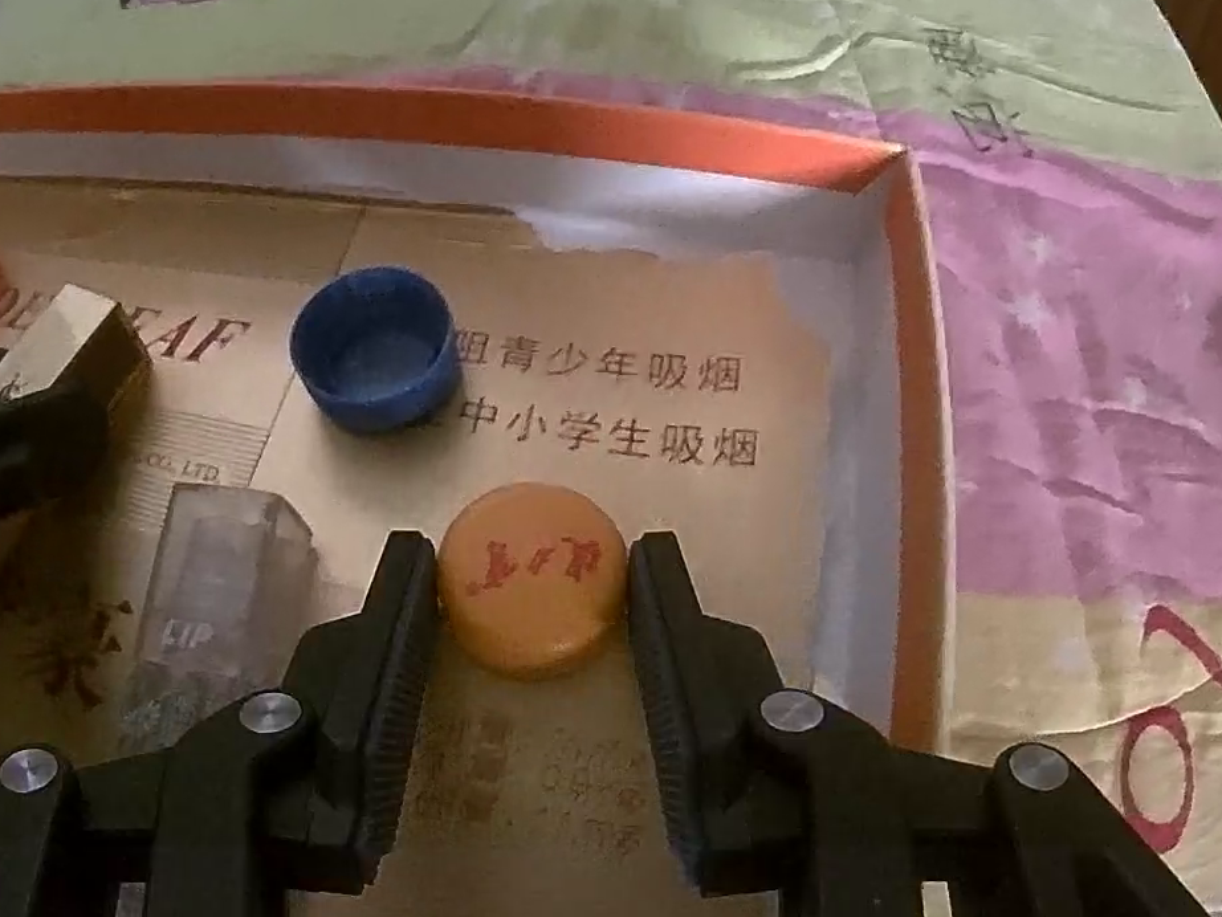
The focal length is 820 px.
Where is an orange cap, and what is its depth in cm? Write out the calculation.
Location: (534, 590)
Edges: (533, 481), (533, 679)
Size in the image = 679 − 481 = 198 px
Actual size ≈ 3.0 cm
Depth = focal length × actual size ÷ size in the image = 820 × 3.0 ÷ 198 = 12.4 cm
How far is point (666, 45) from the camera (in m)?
0.213
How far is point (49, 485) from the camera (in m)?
0.126
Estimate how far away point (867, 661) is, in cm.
11.0
